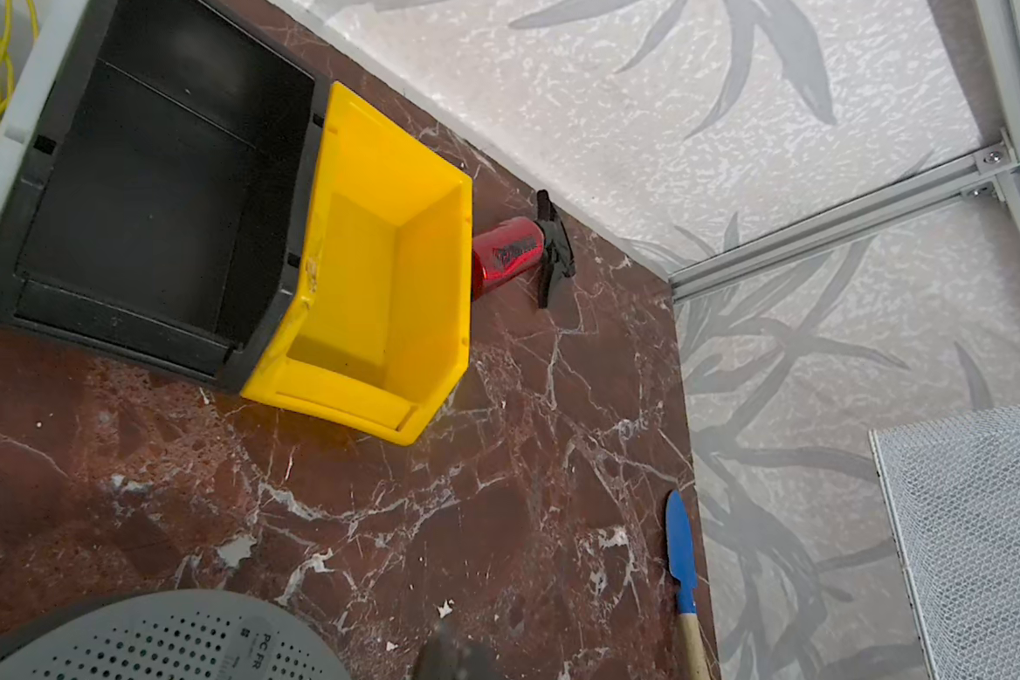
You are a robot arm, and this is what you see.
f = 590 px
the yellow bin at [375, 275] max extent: 18.3cm
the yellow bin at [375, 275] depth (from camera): 44.2cm
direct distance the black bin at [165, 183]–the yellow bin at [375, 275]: 15.1cm
